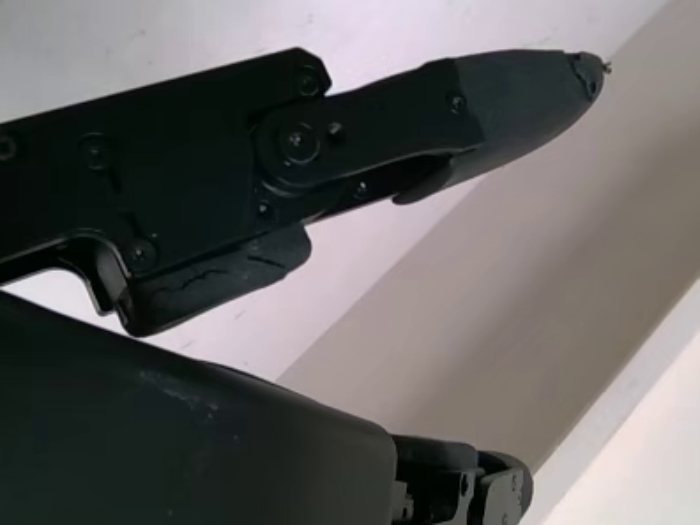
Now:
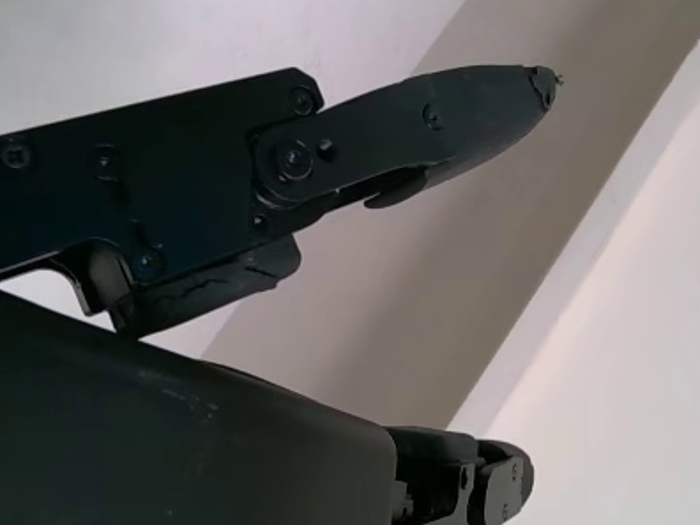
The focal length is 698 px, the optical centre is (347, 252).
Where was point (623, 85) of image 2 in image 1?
[661, 259]
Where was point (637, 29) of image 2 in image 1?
[681, 204]
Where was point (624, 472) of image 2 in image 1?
out of view
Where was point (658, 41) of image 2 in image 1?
out of view
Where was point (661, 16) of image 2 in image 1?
out of view
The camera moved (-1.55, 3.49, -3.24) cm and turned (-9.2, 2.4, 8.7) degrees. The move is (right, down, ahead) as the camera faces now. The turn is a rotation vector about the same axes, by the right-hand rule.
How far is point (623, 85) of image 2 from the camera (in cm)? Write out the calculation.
Match in image 1: (661, 259)
Lens distortion: small
Without the rotation = (661, 259) rotated by (9.2, -2.4, -8.7) degrees = (620, 102)
Parallax in y = 102 − 85 = 17 px
Pixels from centre = 102 − 252 = -150 px
Depth = (focal length × move down − pixels from centre × move ahead) / parallax = (698 × 3.49 − (-150) × (-3.24)) / 17 = (2436.02 − 486) / 17 = 1950.02 / 17 = 114.7 cm
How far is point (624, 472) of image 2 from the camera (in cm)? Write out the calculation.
Match in image 1: out of view, so can't triangulate
Depth ≈ 92.0 cm
